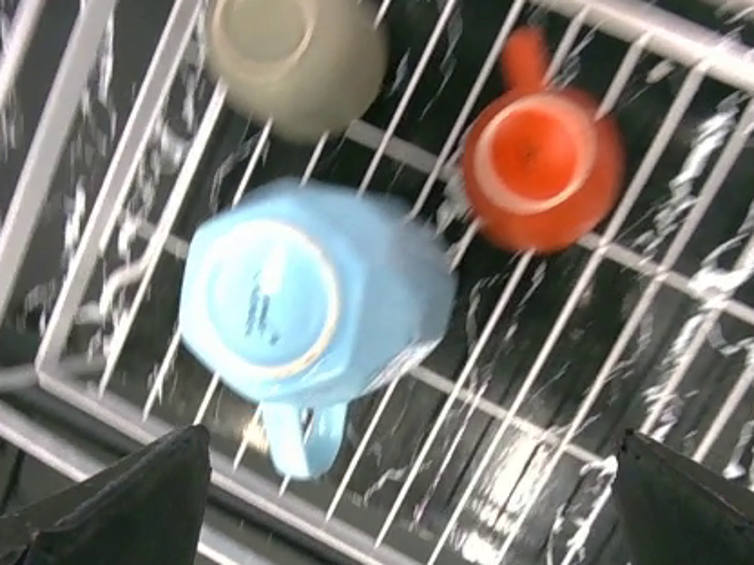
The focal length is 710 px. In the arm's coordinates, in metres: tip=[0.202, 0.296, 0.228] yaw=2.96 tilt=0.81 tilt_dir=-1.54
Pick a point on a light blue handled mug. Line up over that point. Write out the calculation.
Light blue handled mug: pixel (318, 296)
Going straight down, the gripper lands at: (503, 364)
Gap right in the image ≈ -0.039 m
Gap up in the image ≈ 0.034 m
Image right, in the arm's axes = (cos(yaw), sin(yaw)) = (cos(2.96), sin(2.96)) = (-0.984, 0.181)
Image up, in the arm's axes = (-sin(yaw), cos(yaw)) = (-0.181, -0.984)
Move = gap right × image right + gap up × image up = -0.039 × (-0.984, 0.181) + 0.034 × (-0.181, -0.984) = (0.032, -0.041) m
Target = tip + move = (0.202, 0.296) + (0.032, -0.041) = (0.234, 0.255) m
Length of the move = √(0.032² + (-0.041)²) = 0.052 m
Lined up already (within 0.02 m)? 0.052 ≥ 0.02, so no
